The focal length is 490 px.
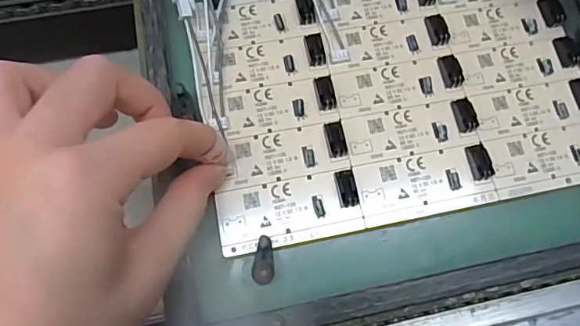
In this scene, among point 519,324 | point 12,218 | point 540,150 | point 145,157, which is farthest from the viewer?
point 540,150

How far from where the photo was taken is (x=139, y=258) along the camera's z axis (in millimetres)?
172

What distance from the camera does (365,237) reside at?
0.747 feet

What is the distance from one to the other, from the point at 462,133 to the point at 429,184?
0.104 ft

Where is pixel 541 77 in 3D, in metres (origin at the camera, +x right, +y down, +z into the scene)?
(0.131, -0.044, 0.246)

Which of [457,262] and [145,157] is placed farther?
[457,262]

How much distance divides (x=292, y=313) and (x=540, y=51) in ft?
0.603

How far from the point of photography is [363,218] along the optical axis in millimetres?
229

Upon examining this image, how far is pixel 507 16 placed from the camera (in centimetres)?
25.4

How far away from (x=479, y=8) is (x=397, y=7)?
0.149 ft

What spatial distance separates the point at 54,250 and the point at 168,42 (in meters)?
0.128

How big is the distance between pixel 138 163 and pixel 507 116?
177 mm

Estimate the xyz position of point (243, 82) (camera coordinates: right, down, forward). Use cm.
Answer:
(-2.3, -4.1, 24.5)

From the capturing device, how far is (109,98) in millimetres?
183

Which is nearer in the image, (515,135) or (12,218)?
(12,218)

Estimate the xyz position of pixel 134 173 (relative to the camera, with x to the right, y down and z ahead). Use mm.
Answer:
(-51, 3, 166)

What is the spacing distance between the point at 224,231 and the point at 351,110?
8.4 cm

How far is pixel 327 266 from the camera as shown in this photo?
8.85 inches

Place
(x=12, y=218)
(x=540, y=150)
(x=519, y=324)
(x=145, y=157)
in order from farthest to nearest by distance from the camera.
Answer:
(x=540, y=150) → (x=519, y=324) → (x=145, y=157) → (x=12, y=218)

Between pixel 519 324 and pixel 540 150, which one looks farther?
pixel 540 150

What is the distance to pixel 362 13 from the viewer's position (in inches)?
9.99

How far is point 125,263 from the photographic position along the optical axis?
0.548 ft

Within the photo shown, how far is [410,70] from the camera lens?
246 mm
